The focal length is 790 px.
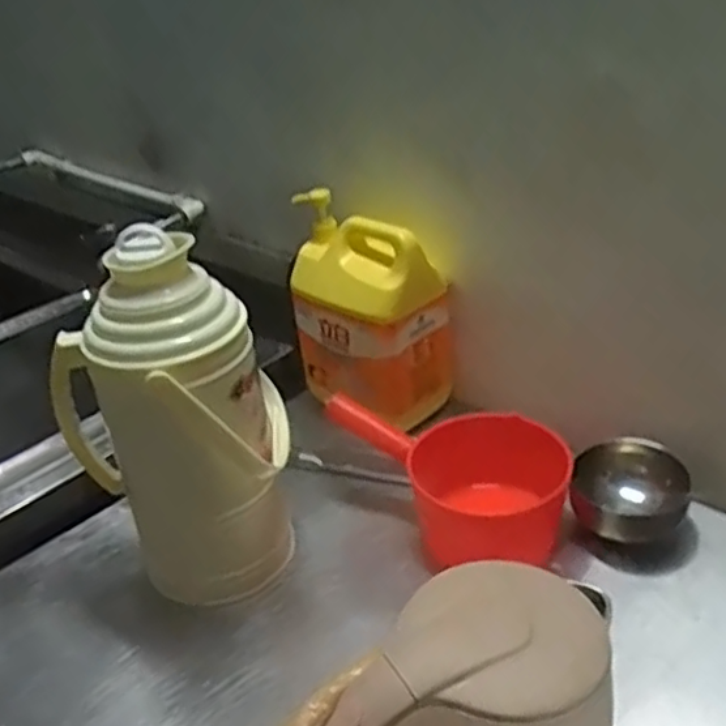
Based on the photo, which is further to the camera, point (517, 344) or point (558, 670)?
point (517, 344)

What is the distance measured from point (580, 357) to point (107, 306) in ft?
2.484

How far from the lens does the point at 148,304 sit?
2.413ft

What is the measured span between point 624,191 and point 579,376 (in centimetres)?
29.6

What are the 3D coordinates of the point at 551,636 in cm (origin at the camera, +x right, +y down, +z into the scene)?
(11.6, 16.8, 47.3)

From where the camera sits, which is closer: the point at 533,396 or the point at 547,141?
the point at 547,141

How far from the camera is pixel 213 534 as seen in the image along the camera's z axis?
0.825 m

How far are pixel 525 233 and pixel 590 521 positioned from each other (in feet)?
1.570

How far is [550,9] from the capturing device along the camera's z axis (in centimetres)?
96.1

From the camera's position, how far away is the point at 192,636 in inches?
31.88

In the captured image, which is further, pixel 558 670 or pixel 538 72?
pixel 538 72

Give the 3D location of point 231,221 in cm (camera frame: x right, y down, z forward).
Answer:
(-23.7, -25.6, 145.4)

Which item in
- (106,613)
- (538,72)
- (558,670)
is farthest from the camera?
(538,72)

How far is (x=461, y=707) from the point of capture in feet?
1.432

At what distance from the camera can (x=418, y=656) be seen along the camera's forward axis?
47.6 cm

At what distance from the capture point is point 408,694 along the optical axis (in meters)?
0.450

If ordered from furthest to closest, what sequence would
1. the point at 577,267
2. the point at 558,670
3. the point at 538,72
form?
1. the point at 577,267
2. the point at 538,72
3. the point at 558,670

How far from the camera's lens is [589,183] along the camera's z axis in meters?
1.118

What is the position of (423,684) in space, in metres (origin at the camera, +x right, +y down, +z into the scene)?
(0.035, 0.187, 0.451)

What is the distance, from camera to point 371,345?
1.029 m

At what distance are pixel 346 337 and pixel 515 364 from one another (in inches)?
14.28

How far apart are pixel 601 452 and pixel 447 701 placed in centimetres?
50.2

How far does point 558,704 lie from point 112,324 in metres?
0.505
